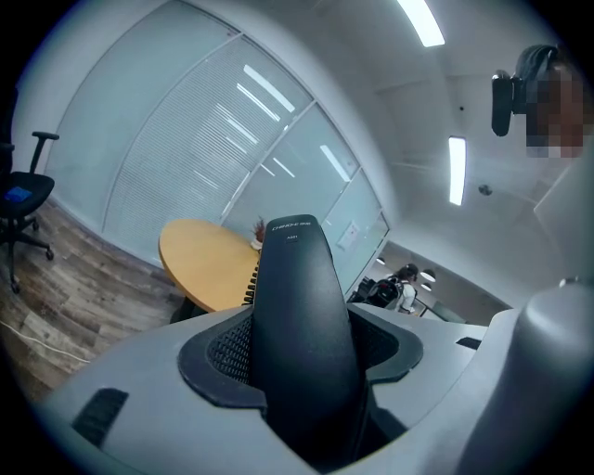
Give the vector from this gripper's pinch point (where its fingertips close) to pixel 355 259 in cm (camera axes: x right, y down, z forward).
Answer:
(111.8, 41.0, 255.0)

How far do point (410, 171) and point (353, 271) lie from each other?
2.44 m

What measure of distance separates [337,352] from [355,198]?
213.9 centimetres

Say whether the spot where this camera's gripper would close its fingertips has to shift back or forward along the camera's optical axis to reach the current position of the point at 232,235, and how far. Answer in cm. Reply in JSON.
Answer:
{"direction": "forward", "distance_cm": 99.3}

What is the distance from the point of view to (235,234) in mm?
1183

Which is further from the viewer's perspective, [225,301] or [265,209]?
[265,209]

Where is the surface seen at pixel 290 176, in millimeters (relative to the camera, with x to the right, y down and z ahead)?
(-88, -615, 1378)

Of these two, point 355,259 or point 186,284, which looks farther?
point 355,259

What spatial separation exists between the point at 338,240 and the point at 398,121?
229.2 cm

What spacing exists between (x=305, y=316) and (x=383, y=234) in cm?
339.5

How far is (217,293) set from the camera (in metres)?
0.43

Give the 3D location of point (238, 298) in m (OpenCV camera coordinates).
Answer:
(-0.233, 0.240, 0.489)

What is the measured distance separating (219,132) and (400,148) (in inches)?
112.32

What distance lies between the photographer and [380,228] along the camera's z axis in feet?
8.93

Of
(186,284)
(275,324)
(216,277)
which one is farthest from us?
(216,277)

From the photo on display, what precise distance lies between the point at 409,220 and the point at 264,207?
10.656ft

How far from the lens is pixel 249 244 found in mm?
1168

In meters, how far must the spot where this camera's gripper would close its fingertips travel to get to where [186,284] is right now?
0.46

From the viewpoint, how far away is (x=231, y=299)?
0.46 m

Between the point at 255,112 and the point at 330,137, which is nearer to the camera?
the point at 255,112

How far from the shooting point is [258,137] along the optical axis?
107.3 cm

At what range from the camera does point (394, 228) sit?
291.8cm

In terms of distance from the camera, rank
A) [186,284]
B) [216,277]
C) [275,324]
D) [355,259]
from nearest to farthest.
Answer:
1. [275,324]
2. [186,284]
3. [216,277]
4. [355,259]

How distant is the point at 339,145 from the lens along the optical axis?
148.0cm

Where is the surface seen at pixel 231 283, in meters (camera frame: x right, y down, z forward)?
(-0.289, 0.202, 0.545)

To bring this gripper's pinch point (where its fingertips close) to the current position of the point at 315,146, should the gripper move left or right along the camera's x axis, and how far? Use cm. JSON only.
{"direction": "right", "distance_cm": 16.0}

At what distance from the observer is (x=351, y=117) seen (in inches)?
54.63
